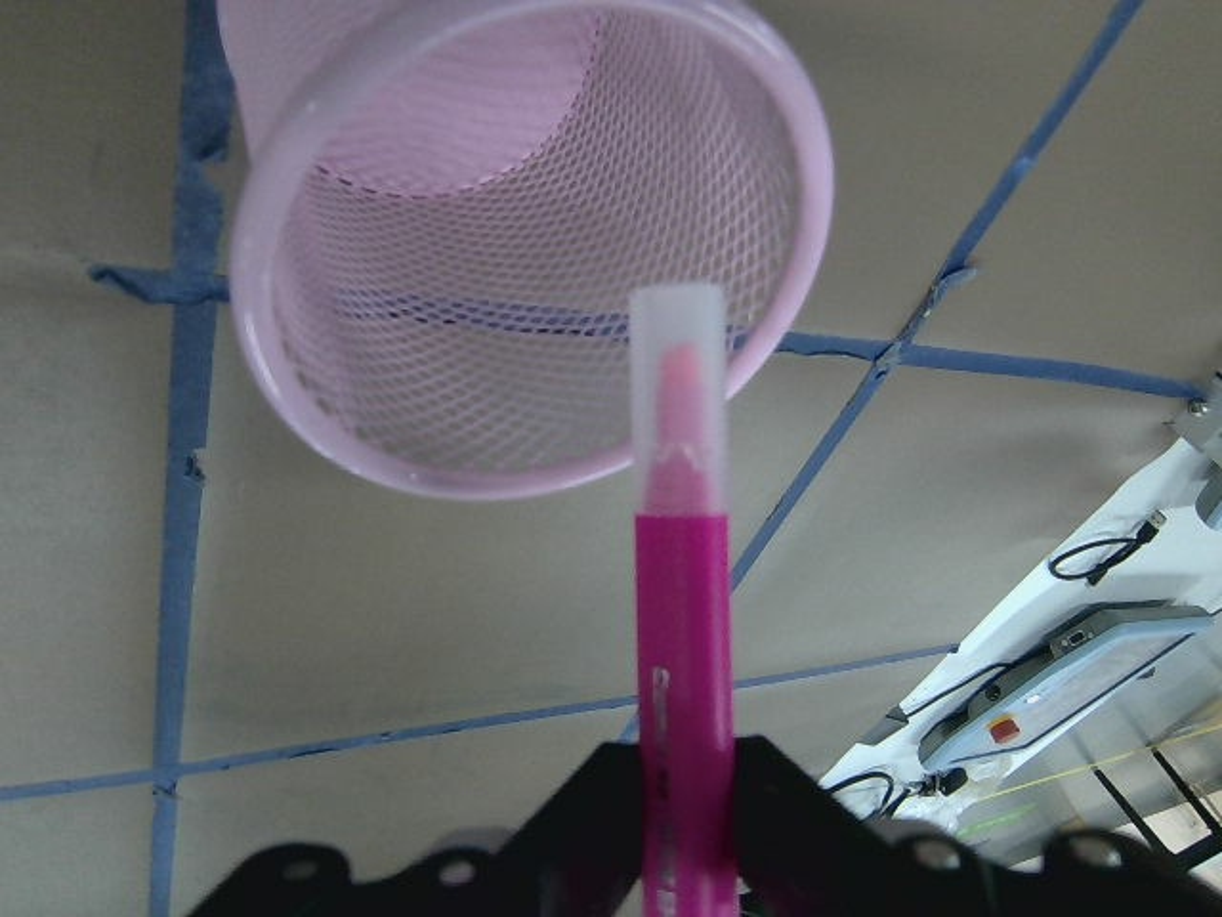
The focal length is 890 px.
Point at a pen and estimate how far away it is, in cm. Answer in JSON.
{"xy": [682, 554], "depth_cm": 12.9}
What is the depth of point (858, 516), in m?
0.42
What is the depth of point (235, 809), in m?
0.41
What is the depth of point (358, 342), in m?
0.17
